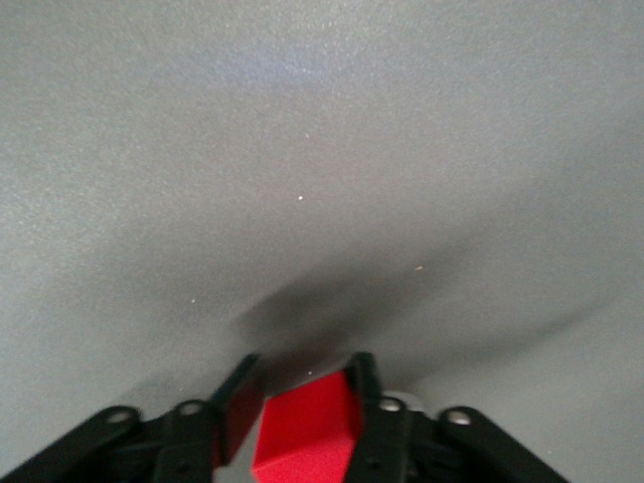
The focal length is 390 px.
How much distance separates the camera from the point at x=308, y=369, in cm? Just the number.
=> 15.3
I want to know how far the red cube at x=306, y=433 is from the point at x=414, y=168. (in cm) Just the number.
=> 9.6
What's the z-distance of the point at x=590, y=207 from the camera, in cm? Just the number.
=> 14.1
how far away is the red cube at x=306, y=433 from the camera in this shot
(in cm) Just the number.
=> 12.7
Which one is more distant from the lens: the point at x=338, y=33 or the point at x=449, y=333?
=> point at x=449, y=333
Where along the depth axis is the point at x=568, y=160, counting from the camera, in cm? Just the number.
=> 13.7
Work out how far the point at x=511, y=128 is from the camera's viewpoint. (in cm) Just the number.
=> 13.4
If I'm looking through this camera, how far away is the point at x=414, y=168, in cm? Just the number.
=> 13.6
